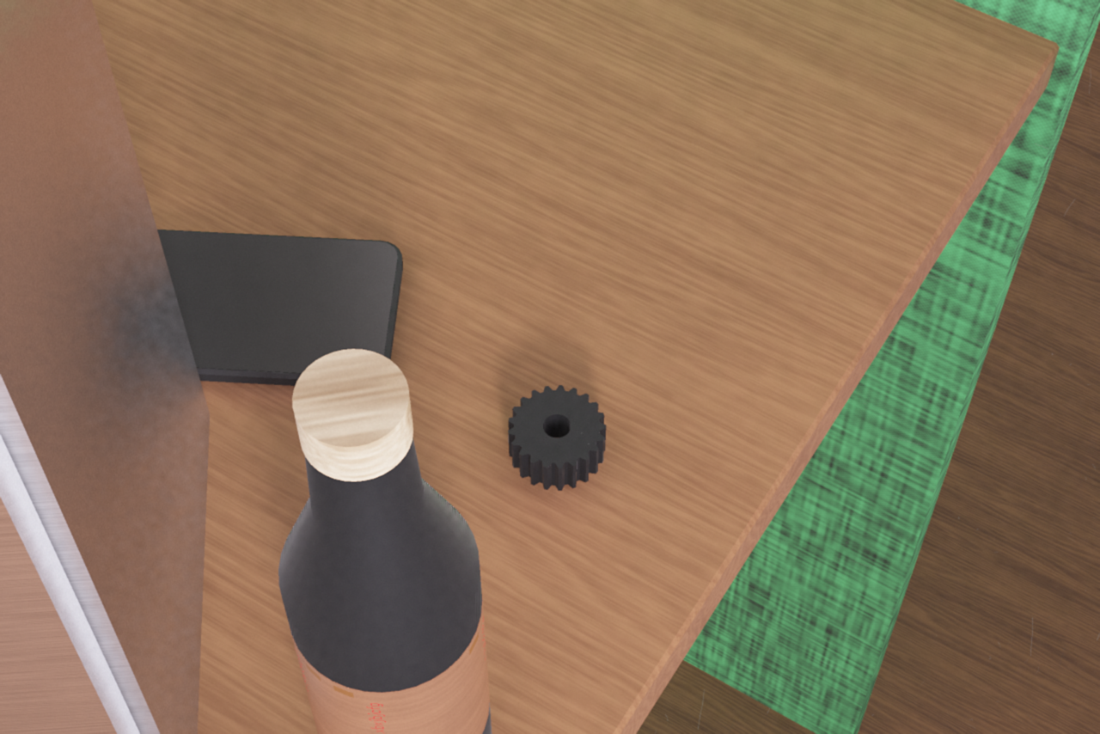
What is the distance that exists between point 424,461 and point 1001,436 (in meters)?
1.085

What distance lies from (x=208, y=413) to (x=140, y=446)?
151 millimetres

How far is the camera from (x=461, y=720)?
601 millimetres

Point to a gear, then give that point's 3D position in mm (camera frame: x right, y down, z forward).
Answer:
[562,424], at (5, 22, 735)

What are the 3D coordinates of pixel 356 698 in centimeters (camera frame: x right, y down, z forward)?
(-5.9, 10.0, 56.4)

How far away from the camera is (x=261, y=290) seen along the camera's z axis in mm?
775

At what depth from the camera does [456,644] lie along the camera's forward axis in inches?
21.89

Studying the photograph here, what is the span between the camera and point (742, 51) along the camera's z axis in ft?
2.823

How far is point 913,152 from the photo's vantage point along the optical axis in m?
0.826

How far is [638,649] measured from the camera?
0.692 meters

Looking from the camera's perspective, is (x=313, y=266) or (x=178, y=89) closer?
(x=313, y=266)

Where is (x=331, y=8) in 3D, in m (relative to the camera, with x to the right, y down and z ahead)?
(-0.103, -0.169, 0.877)

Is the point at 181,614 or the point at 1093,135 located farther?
the point at 1093,135

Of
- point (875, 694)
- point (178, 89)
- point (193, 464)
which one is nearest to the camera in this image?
point (193, 464)

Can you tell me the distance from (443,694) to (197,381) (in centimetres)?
20.4

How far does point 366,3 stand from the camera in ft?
2.882

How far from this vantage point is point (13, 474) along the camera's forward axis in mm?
458

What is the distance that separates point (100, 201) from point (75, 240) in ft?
0.136
